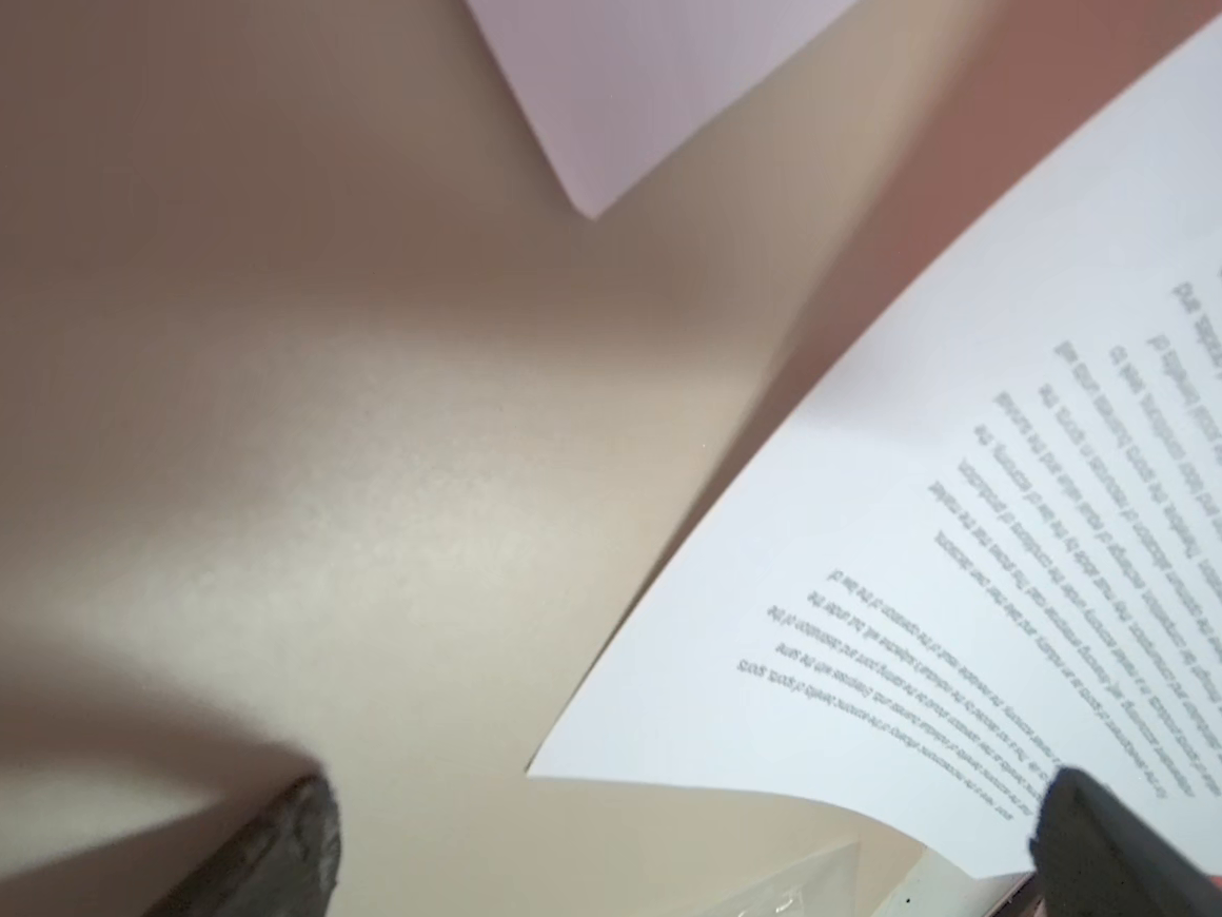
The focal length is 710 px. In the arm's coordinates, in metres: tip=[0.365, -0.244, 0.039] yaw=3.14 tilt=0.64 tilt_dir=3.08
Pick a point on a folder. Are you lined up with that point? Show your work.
Folder: pixel (153, 346)
Spot straight below the gripper: (555, 675)
Offset right in the picture ≈ -0.037 m
Offset up in the picture ≈ 0.064 m
Picture right, in the arm's axes = (cos(yaw), sin(yaw)) = (cos(3.14), sin(3.14)) = (-1.000, 0.002)
Picture up, in the arm's axes = (-sin(yaw), cos(yaw)) = (-0.002, -1.000)
Move = offset right × picture right + offset up × picture up = -0.037 × (-1.000, 0.002) + 0.064 × (-0.002, -1.000) = (0.037, -0.064) m
Goal = tip + move = (0.365, -0.244) + (0.037, -0.064) = (0.402, -0.308) m
Length of the move = √(0.037² + (-0.064)²) = 0.074 m
Lined up (within 0.02 m)? 0.074 ≥ 0.02, so no
